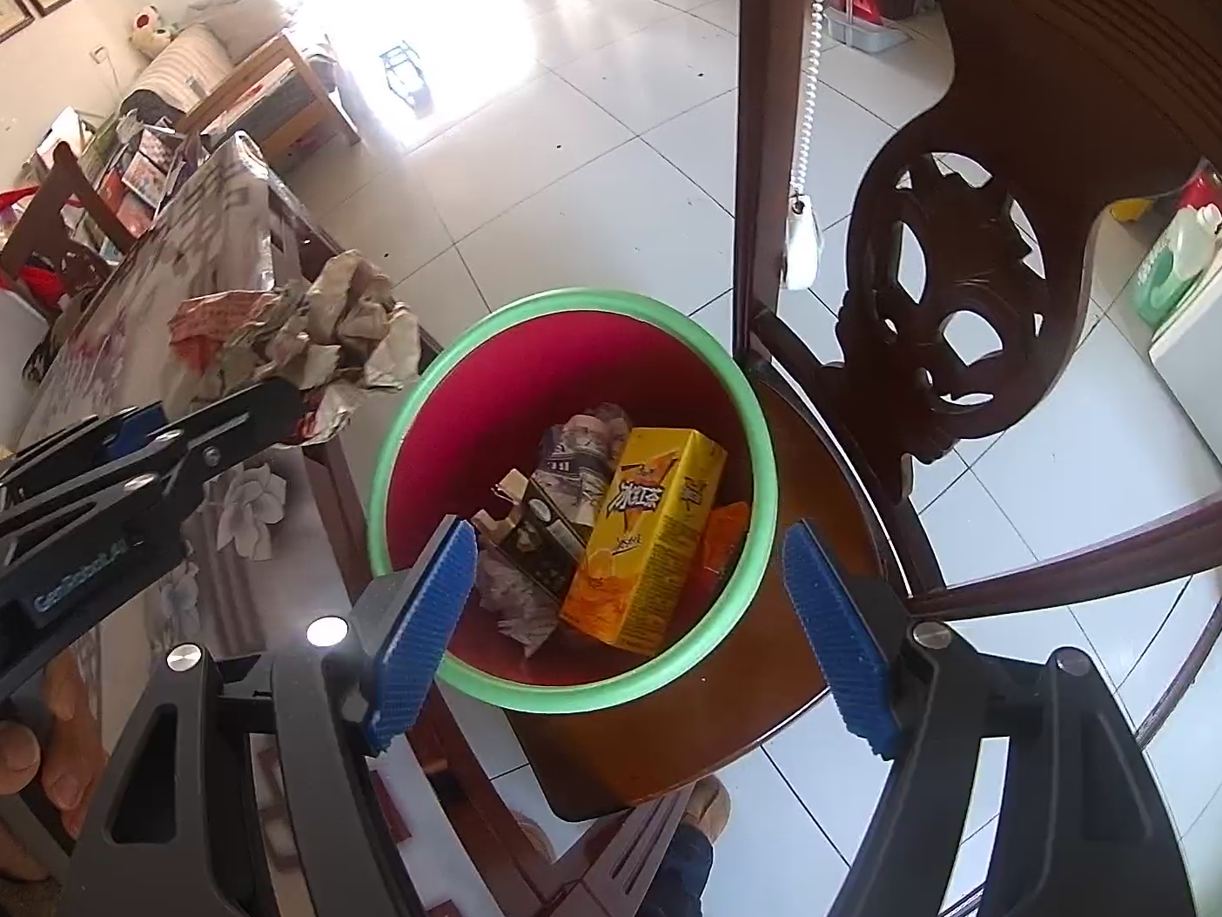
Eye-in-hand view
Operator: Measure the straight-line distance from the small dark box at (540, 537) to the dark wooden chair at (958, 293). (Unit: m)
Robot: 0.298m
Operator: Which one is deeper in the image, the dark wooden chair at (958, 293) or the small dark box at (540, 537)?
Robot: The small dark box
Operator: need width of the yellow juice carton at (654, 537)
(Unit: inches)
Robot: 2.6in
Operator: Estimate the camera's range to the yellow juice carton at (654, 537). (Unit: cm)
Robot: 29.0cm
